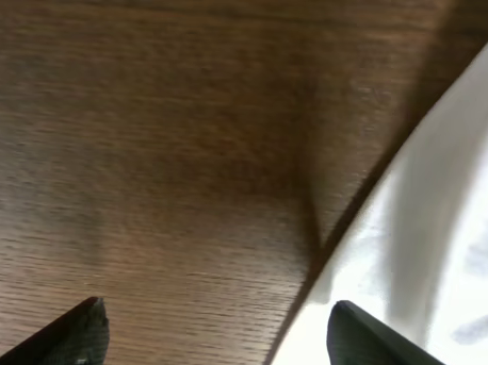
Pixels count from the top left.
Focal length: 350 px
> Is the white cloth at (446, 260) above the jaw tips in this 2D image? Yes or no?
Yes.
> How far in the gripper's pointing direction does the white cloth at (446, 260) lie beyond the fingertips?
About 0.9cm.
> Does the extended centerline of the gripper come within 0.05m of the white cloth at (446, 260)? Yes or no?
No.
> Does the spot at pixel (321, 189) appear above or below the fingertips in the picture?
Above.
